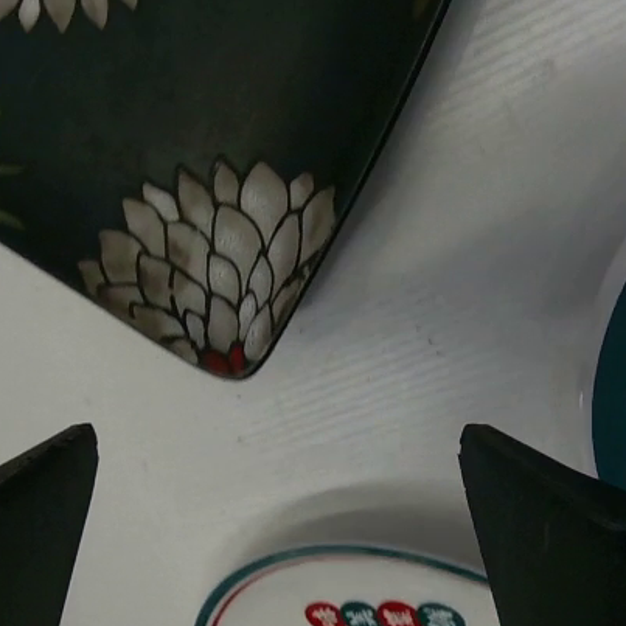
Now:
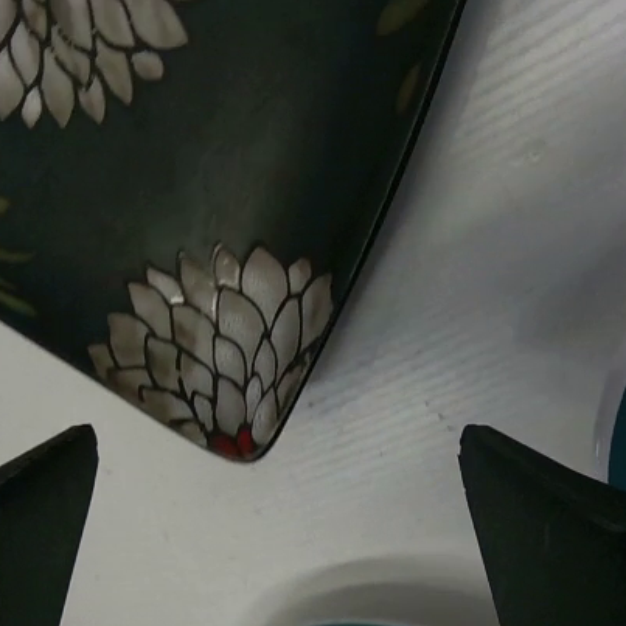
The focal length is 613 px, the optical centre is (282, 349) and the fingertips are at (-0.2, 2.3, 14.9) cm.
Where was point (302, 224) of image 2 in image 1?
[305, 138]
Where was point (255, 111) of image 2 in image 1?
[264, 18]
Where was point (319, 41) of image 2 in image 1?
out of view
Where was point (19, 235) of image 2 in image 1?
[9, 145]
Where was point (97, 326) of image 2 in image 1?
[88, 242]
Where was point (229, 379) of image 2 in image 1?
[222, 298]
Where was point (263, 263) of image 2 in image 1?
[263, 178]
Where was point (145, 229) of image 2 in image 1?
[143, 142]
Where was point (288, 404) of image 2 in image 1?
[283, 319]
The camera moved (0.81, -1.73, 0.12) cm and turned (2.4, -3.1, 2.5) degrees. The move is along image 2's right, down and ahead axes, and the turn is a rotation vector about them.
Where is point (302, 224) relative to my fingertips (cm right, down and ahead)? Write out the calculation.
Match in image 1: (305, 138)
Lens distortion: small
Corrected for the turn = (305, 138) rotated by (-2.4, 3.1, -2.5) degrees = (329, 164)
Disparity in y = 164 - 224 = -60 px
Pixels from centre = 164 - 349 = -185 px
Depth = (focal length · move down - pixels from centre · move ahead) / disparity = (613 · (-1.73) - (-185) · 0.12) / (-60) = (-1060.49 - (-22.2)) / (-60) = -1038.29 / (-60) = 17.3 cm
Right of the camera = (x - centre x) · depth / focal length = (302 - 282) · 17.3 / 613 = 0.6 cm
Down from the camera = (y - centre y) · depth / focal length = (224 - 349) · 17.3 / 613 = -3.5 cm
From the fingertips = (right, down, depth) - fingertips = (0.6, -3.5, 17.3) - (-0.2, 2.3, 14.9) = (0.8, -5.8, 2.4) cm
Would closing now pinch that exact spot? no
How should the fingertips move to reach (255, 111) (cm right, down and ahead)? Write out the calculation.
Match in image 1: (264, 18)
Lens distortion: small
Corrected for the turn = (264, 18) rotated by (-2.4, 3.1, -2.5) degrees = (284, 51)
Disparity in y = 51 - 111 = -60 px
Pixels from centre = 51 - 349 = -298 px
Depth = (focal length · move down - pixels from centre · move ahead) / disparity = (613 · (-1.73) - (-298) · 0.12) / (-60) = (-1060.49 - (-35.76)) / (-60) = -1024.73 / (-60) = 17.1 cm
Right of the camera = (x - centre x) · depth / focal length = (255 - 282) · 17.1 / 613 = -0.8 cm
Down from the camera = (y - centre y) · depth / focal length = (111 - 349) · 17.1 / 613 = -6.6 cm
From the fingertips = (right, down, depth) - fingertips = (-0.8, -6.6, 17.1) - (-0.2, 2.3, 14.9) = (-0.6, -8.9, 2.2) cm
Would closing now pinch that exact spot? no
